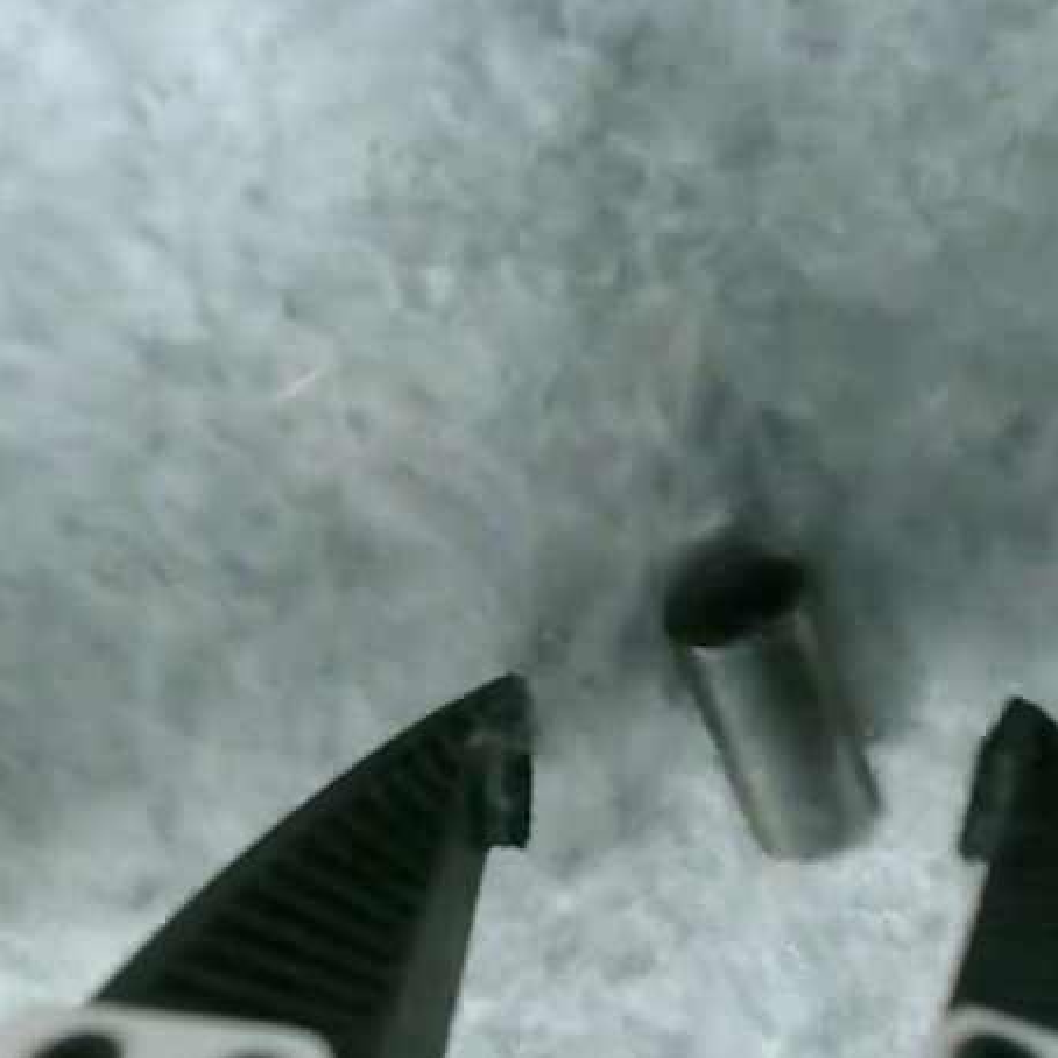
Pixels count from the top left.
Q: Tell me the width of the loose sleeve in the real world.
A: Approximately 2.0 centimetres.
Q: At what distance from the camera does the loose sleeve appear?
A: Approximately 13.1 centimetres.
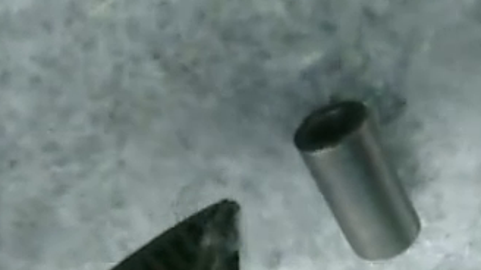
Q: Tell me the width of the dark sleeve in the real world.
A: Approximately 1.7 centimetres.
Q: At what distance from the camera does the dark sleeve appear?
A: Approximately 14.5 centimetres.
